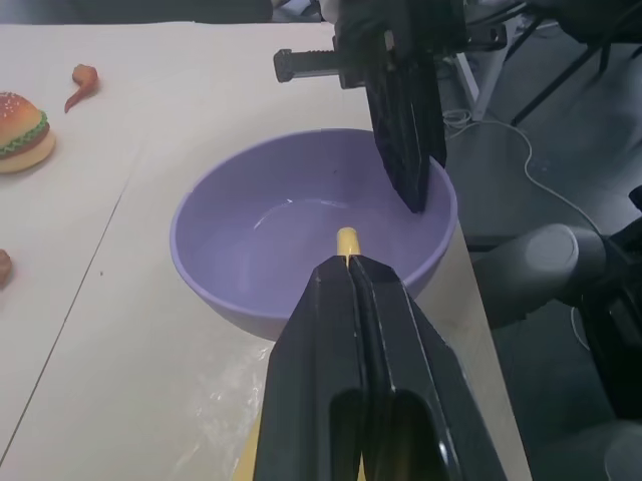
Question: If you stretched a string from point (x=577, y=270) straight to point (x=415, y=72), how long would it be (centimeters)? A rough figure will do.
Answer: 39

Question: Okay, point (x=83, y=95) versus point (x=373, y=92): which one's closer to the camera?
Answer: point (x=373, y=92)

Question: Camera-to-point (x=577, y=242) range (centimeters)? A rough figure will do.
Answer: 46

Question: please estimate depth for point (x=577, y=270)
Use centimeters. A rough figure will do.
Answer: 46

